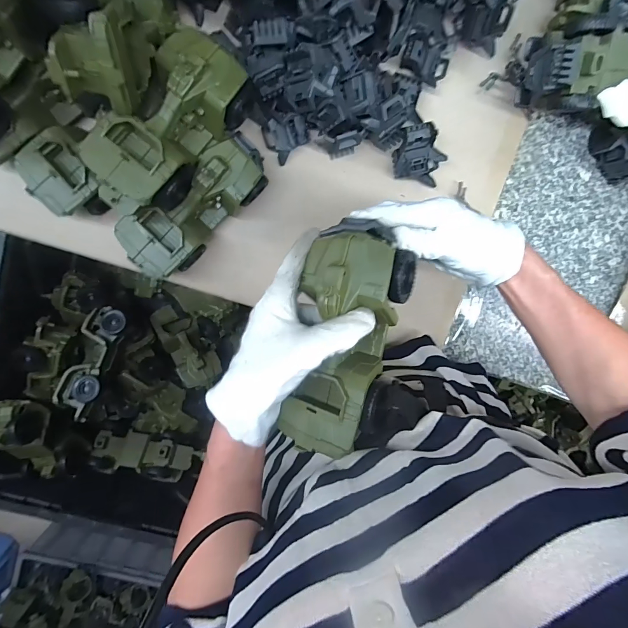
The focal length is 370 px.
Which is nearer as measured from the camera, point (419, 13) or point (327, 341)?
point (327, 341)

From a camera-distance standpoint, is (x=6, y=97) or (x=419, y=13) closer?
(x=6, y=97)

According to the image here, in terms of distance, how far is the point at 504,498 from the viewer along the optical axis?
195 mm

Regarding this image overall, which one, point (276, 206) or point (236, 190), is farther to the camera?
point (276, 206)

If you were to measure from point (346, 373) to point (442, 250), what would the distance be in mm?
139

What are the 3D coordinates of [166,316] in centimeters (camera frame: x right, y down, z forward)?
(-29.0, 0.4, 71.8)

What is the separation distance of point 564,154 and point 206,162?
18.02 inches

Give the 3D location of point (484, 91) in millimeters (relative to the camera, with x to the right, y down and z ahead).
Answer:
(215, -281, 462)

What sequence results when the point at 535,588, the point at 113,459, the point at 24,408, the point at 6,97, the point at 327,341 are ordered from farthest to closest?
1. the point at 113,459
2. the point at 24,408
3. the point at 6,97
4. the point at 327,341
5. the point at 535,588

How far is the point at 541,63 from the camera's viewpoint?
38.8 centimetres

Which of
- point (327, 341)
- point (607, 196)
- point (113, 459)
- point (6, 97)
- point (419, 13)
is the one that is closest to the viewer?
point (327, 341)

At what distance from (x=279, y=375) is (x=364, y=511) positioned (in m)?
0.108

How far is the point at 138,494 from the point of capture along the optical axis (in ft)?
2.190

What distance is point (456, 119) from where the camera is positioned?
1.526 ft

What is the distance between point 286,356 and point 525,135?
0.447m

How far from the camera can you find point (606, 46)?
37.9cm

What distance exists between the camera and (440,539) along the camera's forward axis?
194 millimetres

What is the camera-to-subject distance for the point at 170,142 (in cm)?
36.0

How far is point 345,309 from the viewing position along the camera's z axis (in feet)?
0.929

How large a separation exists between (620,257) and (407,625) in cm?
55.5

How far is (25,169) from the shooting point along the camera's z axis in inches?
15.30

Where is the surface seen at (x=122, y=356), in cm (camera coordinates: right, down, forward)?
(-35.4, 7.8, 67.7)

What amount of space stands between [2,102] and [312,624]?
0.519m
